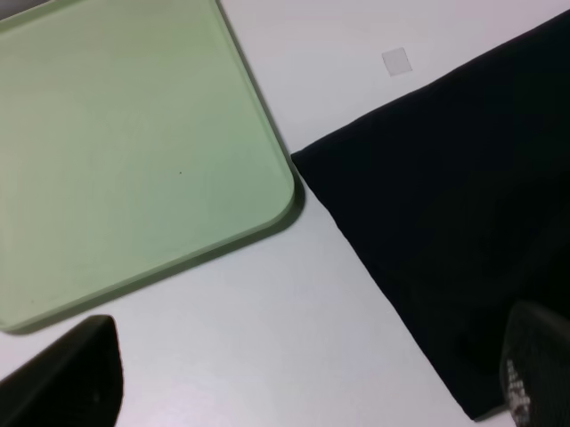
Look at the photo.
Give the pixel coordinates of the tray. Format: JSON
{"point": [134, 134]}
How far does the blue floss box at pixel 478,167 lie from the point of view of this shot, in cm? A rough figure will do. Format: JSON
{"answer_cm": null}
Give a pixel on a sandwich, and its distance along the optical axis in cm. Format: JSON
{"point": null, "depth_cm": null}
